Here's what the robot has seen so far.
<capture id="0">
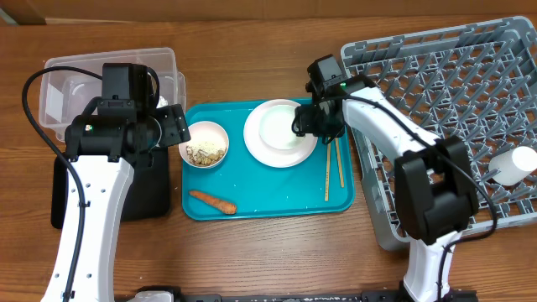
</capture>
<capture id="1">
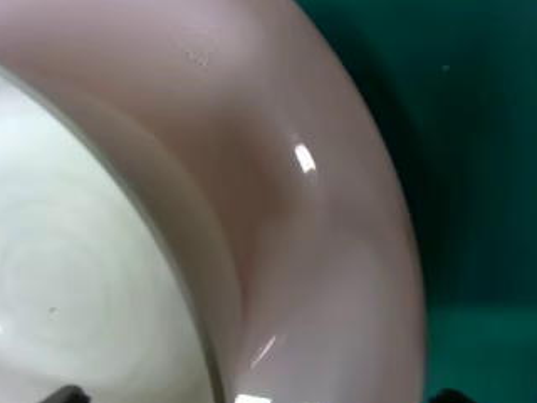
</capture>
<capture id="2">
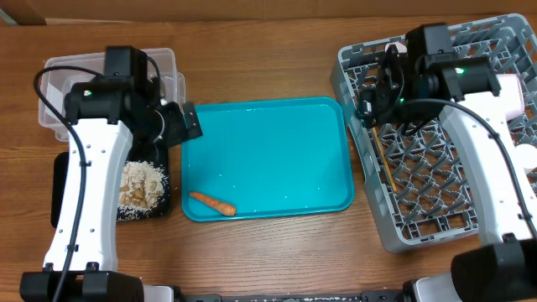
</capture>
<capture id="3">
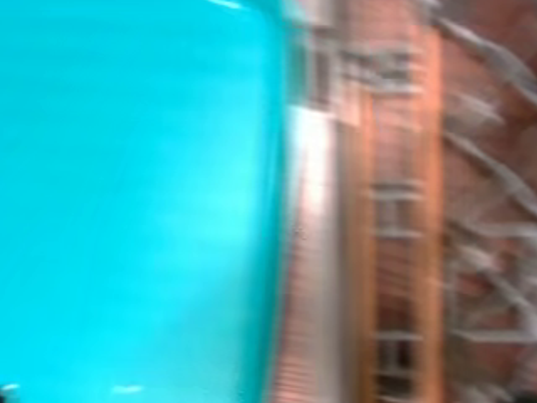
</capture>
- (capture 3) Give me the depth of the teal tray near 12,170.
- 13in
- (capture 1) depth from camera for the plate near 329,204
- 4in
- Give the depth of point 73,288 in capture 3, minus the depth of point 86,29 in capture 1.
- 8in
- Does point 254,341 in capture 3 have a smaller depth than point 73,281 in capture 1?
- No
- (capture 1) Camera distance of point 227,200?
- 5in
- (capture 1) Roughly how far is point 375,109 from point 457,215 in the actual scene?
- 1in
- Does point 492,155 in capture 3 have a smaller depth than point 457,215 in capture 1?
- No
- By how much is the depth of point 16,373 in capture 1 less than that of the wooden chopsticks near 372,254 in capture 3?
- 6in
